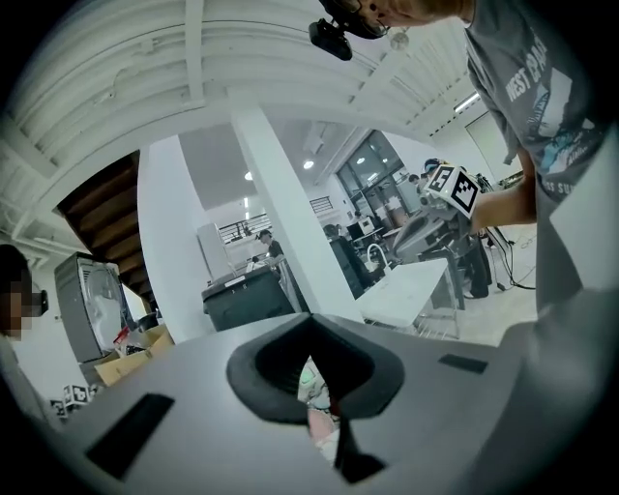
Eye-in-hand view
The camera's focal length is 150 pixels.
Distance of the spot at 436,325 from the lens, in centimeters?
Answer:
96.0 cm, roughly.
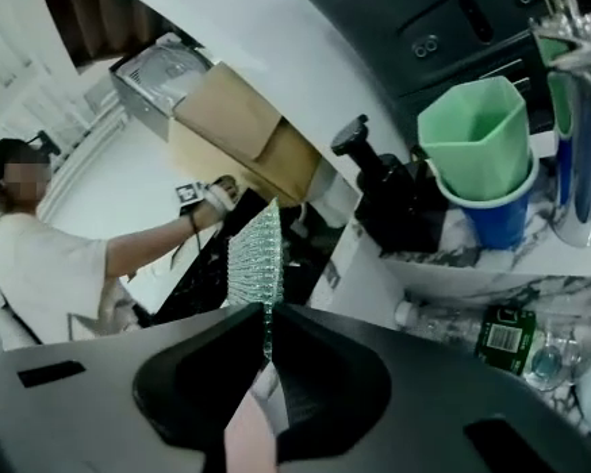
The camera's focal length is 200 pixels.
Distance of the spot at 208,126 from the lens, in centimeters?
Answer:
43.9 cm, roughly.
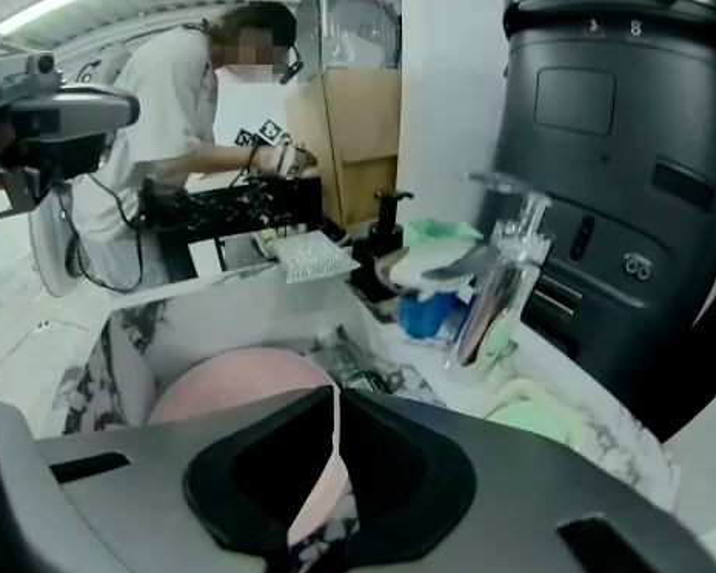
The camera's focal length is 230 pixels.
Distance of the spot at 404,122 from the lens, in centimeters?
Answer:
57.0 cm, roughly.
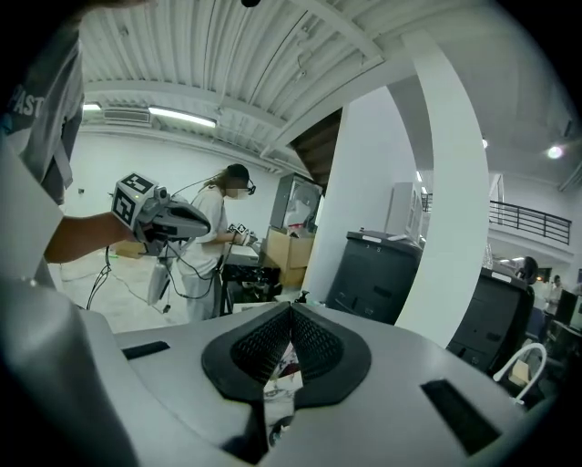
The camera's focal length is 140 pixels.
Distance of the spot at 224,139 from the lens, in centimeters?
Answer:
270.8 cm, roughly.
